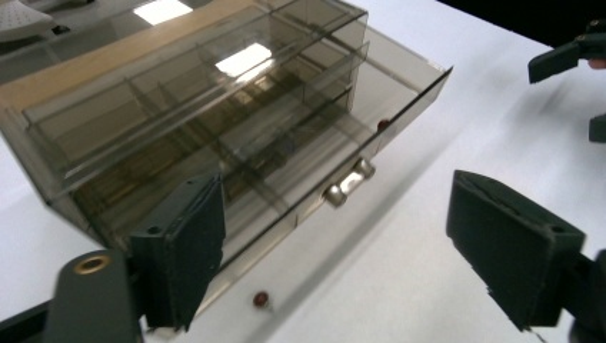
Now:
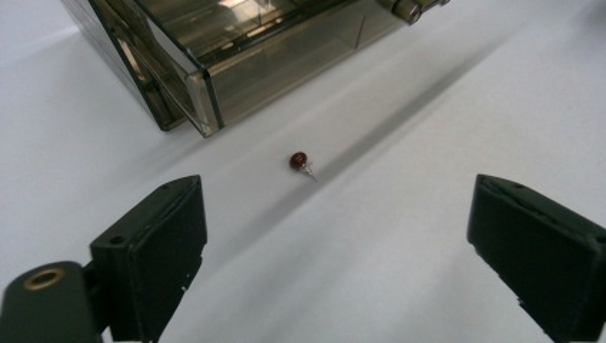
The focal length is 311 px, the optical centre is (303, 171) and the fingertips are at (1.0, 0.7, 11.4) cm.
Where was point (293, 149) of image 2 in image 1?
[257, 284]
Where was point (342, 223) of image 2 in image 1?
out of view
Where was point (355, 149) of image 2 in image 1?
[312, 279]
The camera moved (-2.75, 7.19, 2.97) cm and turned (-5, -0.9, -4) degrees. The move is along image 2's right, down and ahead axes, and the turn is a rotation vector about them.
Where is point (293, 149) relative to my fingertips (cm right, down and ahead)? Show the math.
Same point in image 1: (257, 284)
Lens distortion: small
Without the rotation = (257, 284) rotated by (5, 0.9, 4) degrees = (257, 251)
Disparity in y = 251 - 149 = 102 px
Pixels from centre = 251 - 171 = 80 px
Depth = (focal length * move down - pixels from centre * move ahead) / disparity = (311 * 7.19 - 80 * 2.97) / 102 = (2236.09 - 237.6) / 102 = 1998.49 / 102 = 19.6 cm
Right of the camera = (x - centre x) * depth / focal length = (293 - 303) * 19.6 / 311 = -0.6 cm
Down from the camera = (y - centre y) * depth / focal length = (149 - 171) * 19.6 / 311 = -1.4 cm
Offset = (right, down, depth) - fingertips = (-0.6, -1.4, 19.6) - (1.0, 0.7, 11.4) = (-1.6, -2.1, 8.2) cm
Would the fingertips close on that exact spot? no
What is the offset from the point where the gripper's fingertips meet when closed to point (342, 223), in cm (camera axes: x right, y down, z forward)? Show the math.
Same point in image 1: out of view, so can't triangulate
Depth by eye ≈ 17.2 cm
Right of the camera = (x - centre x) * depth / focal length = (342 - 303) * 17.2 / 311 = 2.2 cm
Down from the camera = (y - centre y) * depth / focal length = (223 - 171) * 17.2 / 311 = 2.9 cm
Offset = (right, down, depth) - fingertips = (2.2, 2.9, 17.2) - (1.0, 0.7, 11.4) = (1.2, 2.2, 5.8) cm
Would the fingertips close on that exact spot? no
